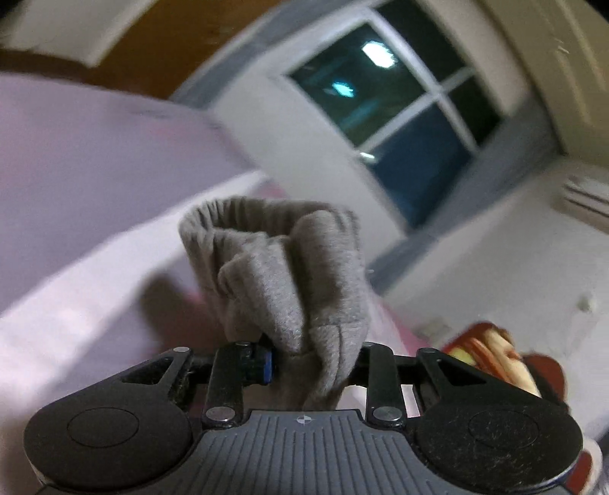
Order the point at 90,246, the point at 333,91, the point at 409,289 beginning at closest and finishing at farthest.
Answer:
the point at 90,246, the point at 333,91, the point at 409,289

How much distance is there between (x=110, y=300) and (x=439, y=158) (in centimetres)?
229.7

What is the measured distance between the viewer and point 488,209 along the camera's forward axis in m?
2.067

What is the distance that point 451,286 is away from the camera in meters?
2.094

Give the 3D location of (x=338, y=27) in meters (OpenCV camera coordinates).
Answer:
(0.220, -1.658, 1.448)

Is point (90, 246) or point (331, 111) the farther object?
point (331, 111)

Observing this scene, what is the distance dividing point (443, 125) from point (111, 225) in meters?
2.293

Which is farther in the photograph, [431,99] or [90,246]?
[431,99]

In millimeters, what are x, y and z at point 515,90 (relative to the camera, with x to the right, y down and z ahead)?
(1829, -1530, 1611)

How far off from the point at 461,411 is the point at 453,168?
2.374m

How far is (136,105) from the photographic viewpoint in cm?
42.1

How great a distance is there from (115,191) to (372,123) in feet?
6.372

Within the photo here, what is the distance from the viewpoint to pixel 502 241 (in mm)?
1921

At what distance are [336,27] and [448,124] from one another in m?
1.120

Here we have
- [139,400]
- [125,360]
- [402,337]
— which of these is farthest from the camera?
[402,337]

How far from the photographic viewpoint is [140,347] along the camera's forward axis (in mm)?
150

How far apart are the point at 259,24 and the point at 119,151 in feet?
5.545

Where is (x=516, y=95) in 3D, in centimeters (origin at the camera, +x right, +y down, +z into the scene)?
(184.0, -149.0, 163.3)

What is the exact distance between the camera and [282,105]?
1.650 meters

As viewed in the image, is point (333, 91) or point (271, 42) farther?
point (333, 91)

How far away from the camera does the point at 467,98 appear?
1.735 m

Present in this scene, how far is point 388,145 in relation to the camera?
188.1 cm

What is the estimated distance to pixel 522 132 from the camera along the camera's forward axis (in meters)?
1.709
